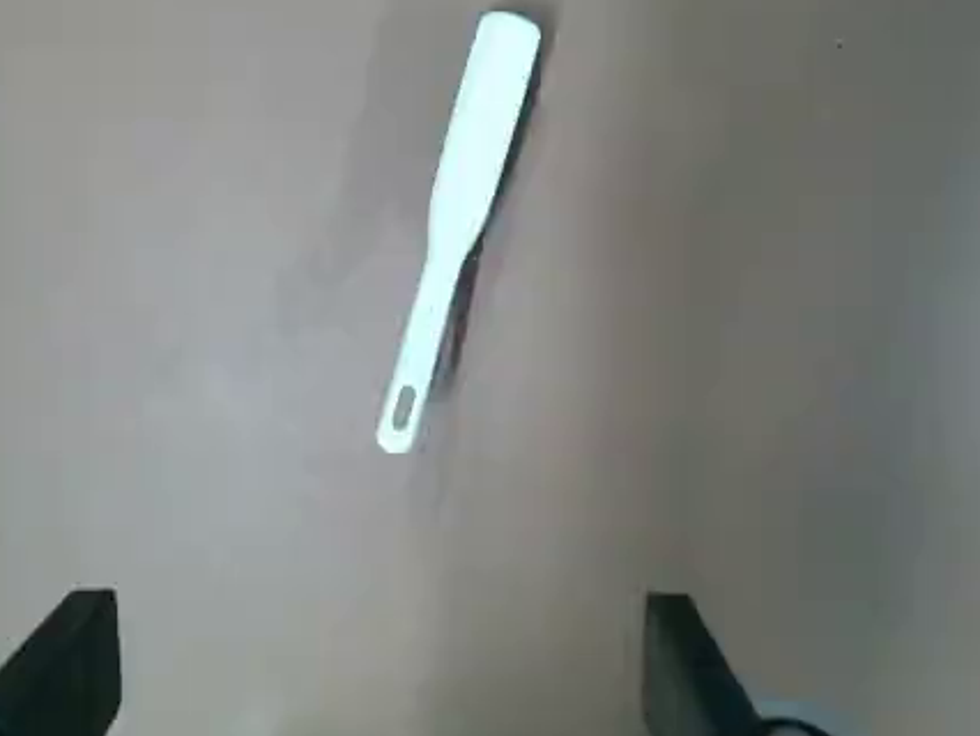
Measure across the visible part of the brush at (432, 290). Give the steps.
Real size ≈ 27.6 cm
Edges: (385, 448), (515, 14)
Size in the image = √((515 - 385)² + (448 - 14)²) = 453 px
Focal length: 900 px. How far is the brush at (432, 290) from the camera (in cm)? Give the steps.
Distance from the camera = focal length × real size / size in the image = 900 × 27.6 / 453 = 54.8 cm
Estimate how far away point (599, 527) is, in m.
0.635
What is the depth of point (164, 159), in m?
0.602
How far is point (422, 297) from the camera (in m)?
0.565
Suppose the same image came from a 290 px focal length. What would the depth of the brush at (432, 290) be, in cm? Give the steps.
Distance from the camera = focal length × real size / size in the image = 290 × 27.6 / 453 = 17.7 cm
